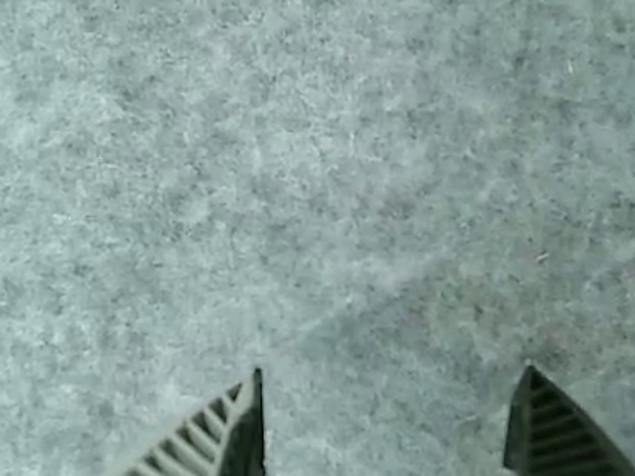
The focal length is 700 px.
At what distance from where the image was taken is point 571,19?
0.152m

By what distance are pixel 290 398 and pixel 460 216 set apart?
0.176 feet

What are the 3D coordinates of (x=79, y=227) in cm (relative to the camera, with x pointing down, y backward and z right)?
(-0.2, -15.1, -5.1)

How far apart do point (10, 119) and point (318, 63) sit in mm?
67

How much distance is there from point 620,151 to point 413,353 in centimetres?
6.3

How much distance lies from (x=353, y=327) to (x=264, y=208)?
3.2 cm

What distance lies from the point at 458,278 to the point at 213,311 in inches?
2.11

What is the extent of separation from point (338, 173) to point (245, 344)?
0.042 m

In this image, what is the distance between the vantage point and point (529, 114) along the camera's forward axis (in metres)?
0.152

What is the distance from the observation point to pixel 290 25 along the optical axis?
15.3 cm

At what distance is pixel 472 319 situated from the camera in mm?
150

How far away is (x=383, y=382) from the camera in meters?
0.150

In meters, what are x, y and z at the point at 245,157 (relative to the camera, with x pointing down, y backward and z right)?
(-0.017, -0.152, -0.015)

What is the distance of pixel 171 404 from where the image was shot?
0.489 feet

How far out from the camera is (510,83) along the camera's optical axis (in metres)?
0.152

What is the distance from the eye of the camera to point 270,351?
0.150 m

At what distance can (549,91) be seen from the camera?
0.152m

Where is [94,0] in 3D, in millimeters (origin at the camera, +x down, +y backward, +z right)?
(-50, -153, -47)
